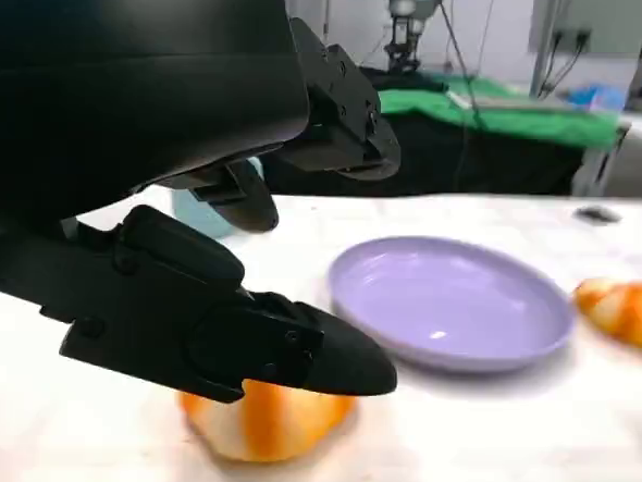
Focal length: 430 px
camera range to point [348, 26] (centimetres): 182.4
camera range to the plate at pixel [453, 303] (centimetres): 37.9
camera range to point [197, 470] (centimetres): 21.8
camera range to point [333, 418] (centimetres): 23.3
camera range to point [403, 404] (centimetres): 26.8
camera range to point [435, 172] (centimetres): 96.3
